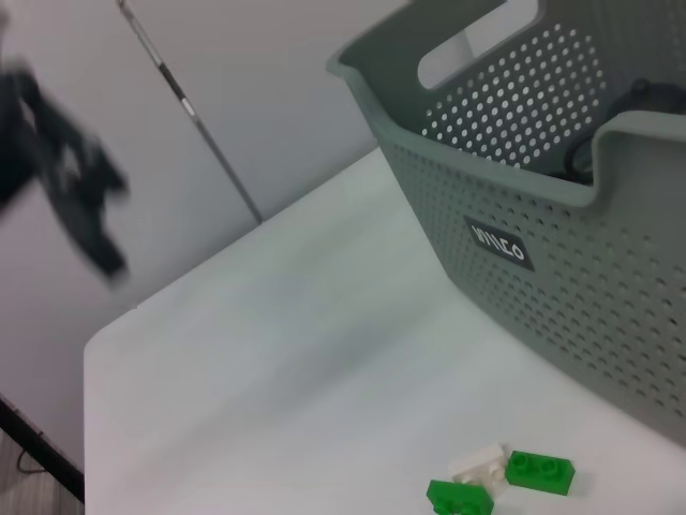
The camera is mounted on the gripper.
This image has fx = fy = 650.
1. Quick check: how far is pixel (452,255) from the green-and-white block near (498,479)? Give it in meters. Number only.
0.148
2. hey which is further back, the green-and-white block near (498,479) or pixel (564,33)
pixel (564,33)
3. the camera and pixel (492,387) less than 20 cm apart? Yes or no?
No.
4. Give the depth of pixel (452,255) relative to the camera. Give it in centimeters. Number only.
43.6
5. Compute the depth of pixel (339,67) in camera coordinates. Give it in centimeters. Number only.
40.2
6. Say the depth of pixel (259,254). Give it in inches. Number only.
28.1
